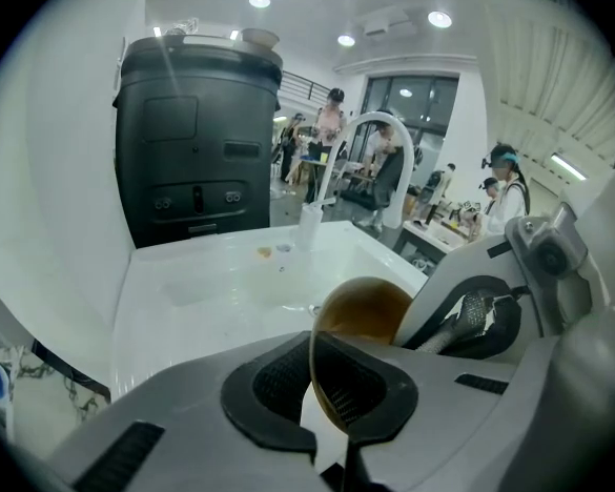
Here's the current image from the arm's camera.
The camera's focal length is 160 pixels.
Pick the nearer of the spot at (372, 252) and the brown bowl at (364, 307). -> Closer: the brown bowl at (364, 307)
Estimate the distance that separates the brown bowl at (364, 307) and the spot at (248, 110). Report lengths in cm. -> I get 59.7 cm.
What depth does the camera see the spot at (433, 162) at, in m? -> The spot at (433, 162) sits about 3.264 m away.
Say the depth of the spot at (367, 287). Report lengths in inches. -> It's roughly 5.3 in from the lens.
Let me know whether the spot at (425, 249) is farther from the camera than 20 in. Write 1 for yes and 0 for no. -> 1
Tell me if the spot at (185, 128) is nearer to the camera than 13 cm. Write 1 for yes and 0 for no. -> 0
